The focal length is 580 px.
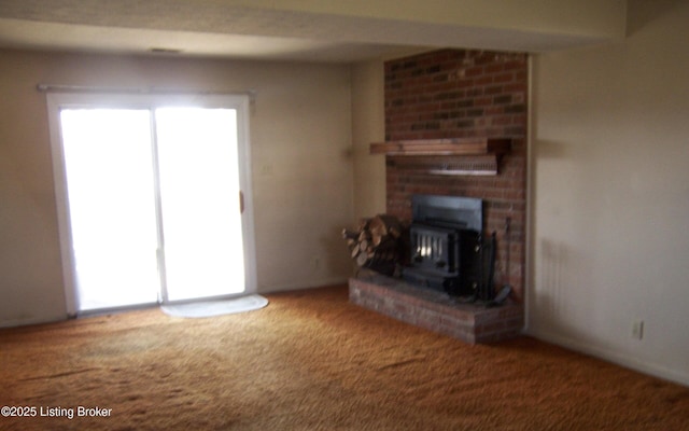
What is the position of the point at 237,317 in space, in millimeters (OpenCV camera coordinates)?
(-905, 860, 4887)

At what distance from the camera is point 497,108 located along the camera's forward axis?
14.0 ft

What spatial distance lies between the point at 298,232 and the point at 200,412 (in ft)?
9.55

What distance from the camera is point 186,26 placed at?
110 inches

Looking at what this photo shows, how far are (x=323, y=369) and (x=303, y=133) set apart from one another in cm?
277

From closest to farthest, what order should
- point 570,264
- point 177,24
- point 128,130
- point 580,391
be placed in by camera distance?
point 177,24 < point 580,391 < point 570,264 < point 128,130

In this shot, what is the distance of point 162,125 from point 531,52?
320 cm

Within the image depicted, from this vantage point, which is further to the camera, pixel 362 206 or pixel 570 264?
pixel 362 206

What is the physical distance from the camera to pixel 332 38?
10.3 feet

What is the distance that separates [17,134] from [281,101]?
229cm

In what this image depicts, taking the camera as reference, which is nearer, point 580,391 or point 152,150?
point 580,391

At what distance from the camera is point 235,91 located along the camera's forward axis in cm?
543

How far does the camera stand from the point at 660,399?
3.13 metres

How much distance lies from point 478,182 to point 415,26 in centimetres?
183

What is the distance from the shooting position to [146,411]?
312 cm

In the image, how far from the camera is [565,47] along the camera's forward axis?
3750 mm

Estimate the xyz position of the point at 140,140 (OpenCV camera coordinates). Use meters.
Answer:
(-1.82, -0.67, 5.17)

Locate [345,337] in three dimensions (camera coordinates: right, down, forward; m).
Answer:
(0.00, 0.90, 4.28)

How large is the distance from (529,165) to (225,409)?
2.59m

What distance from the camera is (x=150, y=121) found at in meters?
5.16

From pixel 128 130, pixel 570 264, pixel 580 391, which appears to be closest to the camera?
pixel 580 391

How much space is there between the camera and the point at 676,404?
10.0 ft

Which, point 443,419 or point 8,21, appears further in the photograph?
point 8,21
